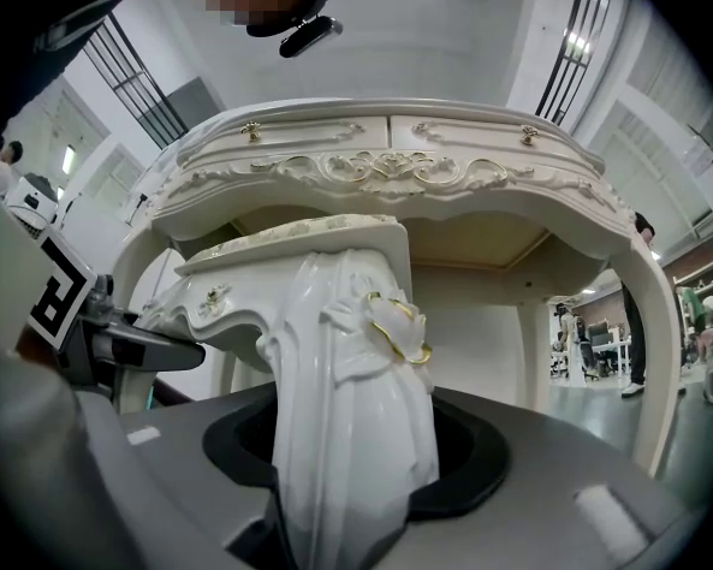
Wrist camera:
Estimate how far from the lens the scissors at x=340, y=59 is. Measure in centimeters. I can't tell, because I don't see any scissors.
Judging by depth only, is pixel x=483, y=251 nearer to the viewer than the dressing table at x=391, y=160? Return a boolean. false
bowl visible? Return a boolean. false
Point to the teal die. I can't answer that: there isn't a teal die in the photo.
